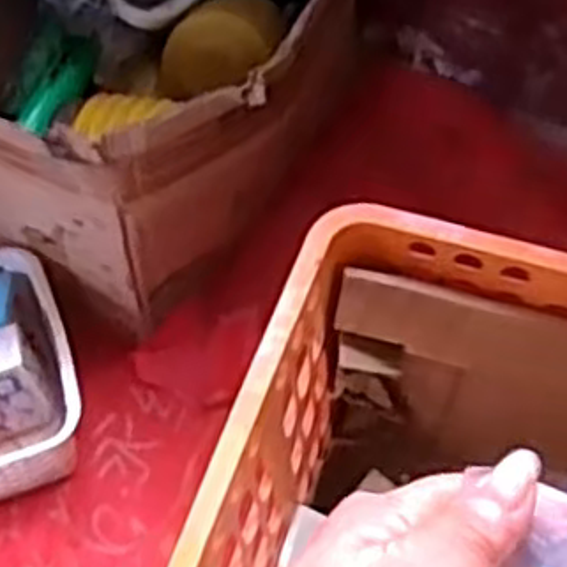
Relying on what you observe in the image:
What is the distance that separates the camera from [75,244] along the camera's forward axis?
2.760ft

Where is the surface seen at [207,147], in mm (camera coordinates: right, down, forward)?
(-55, -98, 773)

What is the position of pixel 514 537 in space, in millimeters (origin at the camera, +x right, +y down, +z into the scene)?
(66, 73, 308)

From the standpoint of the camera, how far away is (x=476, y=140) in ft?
3.469

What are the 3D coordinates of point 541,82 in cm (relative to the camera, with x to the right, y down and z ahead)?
(23.7, -18.5, 98.5)

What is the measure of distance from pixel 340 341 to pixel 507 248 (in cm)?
12.6

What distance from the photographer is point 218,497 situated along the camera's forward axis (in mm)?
573

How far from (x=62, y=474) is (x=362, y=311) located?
33.0 centimetres

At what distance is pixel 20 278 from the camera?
0.916 m

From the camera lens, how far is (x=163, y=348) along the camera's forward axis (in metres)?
0.930

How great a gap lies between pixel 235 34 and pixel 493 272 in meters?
0.307

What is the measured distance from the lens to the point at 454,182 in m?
1.076

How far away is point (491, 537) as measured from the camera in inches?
11.98

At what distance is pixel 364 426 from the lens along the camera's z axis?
868 millimetres

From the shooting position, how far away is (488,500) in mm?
312

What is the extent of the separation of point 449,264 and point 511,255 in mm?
37
